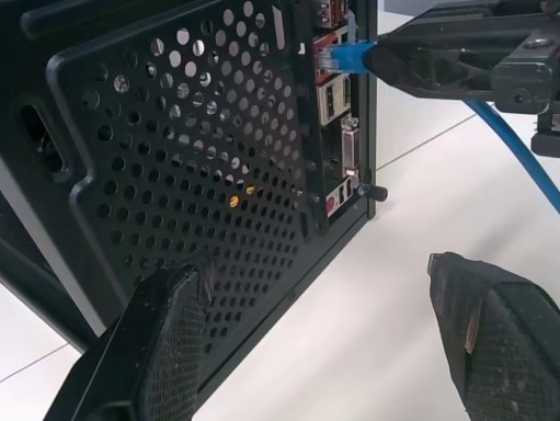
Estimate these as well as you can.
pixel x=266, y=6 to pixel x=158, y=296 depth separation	3.6 inches.
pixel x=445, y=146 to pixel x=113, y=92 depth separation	9.2 inches.
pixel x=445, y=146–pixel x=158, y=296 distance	13.1 inches.
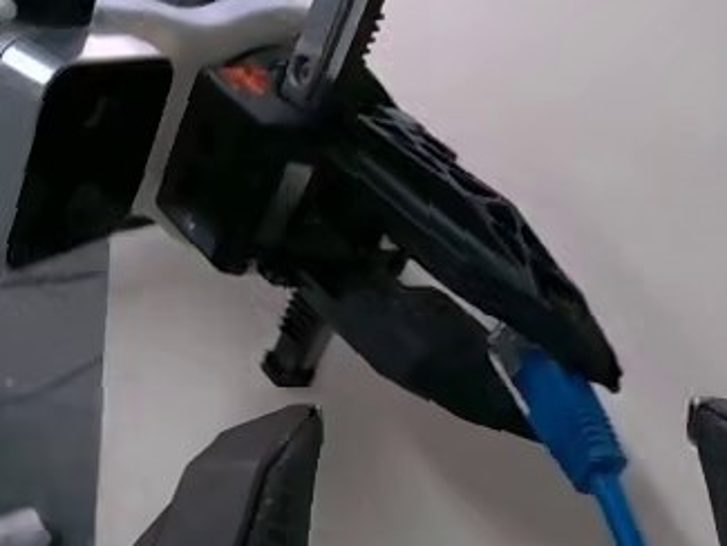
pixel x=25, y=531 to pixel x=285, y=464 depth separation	40.7 inches.
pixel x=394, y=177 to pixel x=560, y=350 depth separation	1.0 inches.
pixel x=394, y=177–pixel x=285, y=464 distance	4.3 inches.
